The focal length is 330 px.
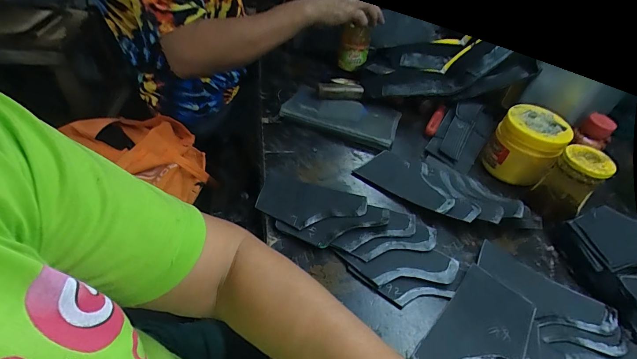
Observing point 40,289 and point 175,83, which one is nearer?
point 40,289

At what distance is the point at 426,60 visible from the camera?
636 mm

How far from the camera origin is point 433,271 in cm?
38.7

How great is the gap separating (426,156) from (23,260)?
20.21 inches

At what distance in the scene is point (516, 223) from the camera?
433mm

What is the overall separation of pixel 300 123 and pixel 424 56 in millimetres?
275

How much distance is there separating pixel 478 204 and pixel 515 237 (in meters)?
0.066

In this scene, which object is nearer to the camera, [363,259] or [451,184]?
[363,259]

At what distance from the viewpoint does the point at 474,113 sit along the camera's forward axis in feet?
1.883

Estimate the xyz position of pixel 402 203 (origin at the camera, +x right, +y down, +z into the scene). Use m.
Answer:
(0.119, 0.035, 0.472)

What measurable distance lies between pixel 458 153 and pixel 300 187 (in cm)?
27.0

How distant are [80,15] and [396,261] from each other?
189.5 centimetres

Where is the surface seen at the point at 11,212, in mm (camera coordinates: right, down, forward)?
(-149, 16, 161)

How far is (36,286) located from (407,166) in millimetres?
449

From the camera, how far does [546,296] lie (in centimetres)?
37.7

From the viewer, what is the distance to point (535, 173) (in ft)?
1.602

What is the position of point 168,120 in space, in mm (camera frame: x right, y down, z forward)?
(-370, -145, 820)

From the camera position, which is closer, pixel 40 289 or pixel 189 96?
pixel 40 289

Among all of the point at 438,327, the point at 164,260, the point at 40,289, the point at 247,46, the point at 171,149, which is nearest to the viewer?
the point at 40,289

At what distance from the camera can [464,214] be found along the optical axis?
1.431 ft

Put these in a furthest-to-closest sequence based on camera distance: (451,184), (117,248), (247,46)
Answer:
(247,46), (451,184), (117,248)

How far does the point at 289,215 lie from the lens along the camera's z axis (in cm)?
42.9

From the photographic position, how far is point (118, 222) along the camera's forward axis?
214 mm
